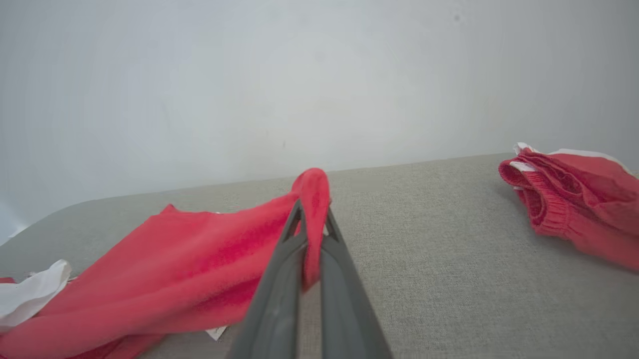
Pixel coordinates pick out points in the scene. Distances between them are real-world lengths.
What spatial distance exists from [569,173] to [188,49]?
2.169ft

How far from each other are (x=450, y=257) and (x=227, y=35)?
1.854 ft

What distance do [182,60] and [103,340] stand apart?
0.56 meters

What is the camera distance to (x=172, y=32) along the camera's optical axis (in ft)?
1.64

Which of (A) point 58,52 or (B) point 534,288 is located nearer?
(B) point 534,288

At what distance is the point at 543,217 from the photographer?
0.682 feet

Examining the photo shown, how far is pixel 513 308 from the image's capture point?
0.589ft

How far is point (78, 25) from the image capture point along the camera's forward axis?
1.666 feet

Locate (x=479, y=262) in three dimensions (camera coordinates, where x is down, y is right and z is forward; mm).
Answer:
(58, 146, 217)

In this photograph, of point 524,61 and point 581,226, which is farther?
point 524,61

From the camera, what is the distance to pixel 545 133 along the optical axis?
52.0 centimetres

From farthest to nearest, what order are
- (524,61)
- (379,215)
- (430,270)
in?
(524,61) > (379,215) > (430,270)

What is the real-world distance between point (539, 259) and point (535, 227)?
0.096 feet

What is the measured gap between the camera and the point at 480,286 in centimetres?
19.8

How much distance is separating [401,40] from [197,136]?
1.692 feet

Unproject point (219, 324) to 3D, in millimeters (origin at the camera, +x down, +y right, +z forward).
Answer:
(102, -80, 194)

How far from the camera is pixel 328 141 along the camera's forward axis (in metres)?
0.59

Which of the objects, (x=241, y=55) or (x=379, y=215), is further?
(x=241, y=55)

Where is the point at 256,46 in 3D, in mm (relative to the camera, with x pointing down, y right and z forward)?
(-315, -127, 498)

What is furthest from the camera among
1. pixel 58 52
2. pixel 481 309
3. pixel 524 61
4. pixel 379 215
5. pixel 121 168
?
pixel 121 168

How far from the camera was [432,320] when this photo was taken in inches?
7.22

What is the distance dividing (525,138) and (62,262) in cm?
83.6

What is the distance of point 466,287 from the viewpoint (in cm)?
19.9
